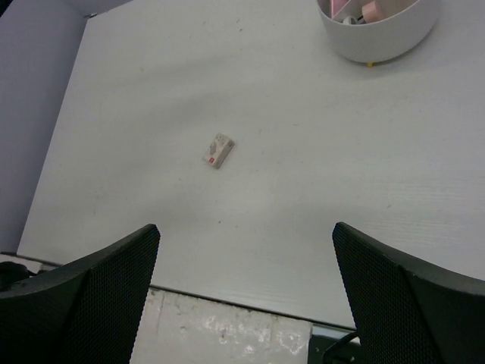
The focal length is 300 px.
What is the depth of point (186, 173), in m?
0.537
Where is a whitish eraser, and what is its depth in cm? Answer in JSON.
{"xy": [223, 144], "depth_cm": 49.6}
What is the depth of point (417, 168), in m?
0.364
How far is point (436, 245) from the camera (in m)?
0.333
